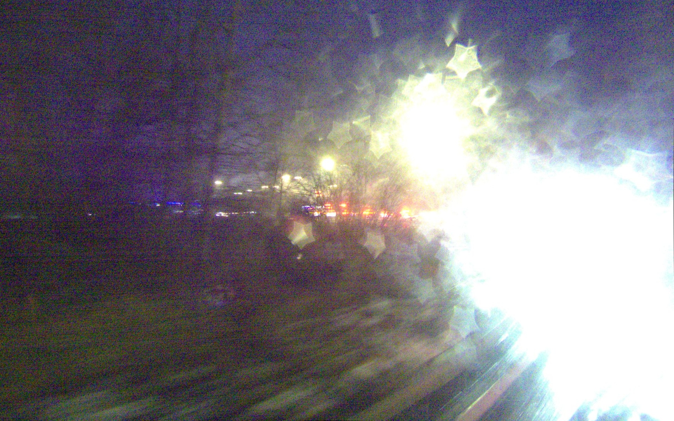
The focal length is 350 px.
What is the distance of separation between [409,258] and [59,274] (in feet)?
17.6

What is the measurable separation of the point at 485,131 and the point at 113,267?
24.0 ft

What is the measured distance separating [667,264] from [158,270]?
1484 centimetres

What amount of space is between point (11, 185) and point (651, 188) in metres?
88.0

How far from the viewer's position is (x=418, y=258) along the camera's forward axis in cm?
673

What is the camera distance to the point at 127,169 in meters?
5.60

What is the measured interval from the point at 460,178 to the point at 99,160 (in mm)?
71980

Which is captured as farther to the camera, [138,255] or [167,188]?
[167,188]

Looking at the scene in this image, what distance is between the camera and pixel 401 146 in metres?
12.2

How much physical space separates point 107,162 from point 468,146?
6882 millimetres

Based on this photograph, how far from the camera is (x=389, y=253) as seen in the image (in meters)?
6.01

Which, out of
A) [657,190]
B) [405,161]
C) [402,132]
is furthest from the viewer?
[657,190]

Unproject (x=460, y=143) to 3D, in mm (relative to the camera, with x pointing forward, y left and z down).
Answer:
(7799, -2854, -1352)

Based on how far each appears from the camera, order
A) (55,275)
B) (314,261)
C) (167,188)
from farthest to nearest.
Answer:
(314,261), (167,188), (55,275)

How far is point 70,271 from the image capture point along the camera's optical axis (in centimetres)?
446

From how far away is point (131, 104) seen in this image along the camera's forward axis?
17.1ft

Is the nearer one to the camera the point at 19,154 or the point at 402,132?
the point at 19,154

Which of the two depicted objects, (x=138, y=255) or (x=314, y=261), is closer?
(x=138, y=255)

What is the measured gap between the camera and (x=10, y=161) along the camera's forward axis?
172 inches

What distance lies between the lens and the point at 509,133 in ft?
23.7

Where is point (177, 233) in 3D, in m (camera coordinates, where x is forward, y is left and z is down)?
(5.60, 2.49, 0.41)

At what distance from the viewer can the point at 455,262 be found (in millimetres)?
7035

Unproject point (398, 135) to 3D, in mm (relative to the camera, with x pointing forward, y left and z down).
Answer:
(11632, -2208, -2268)
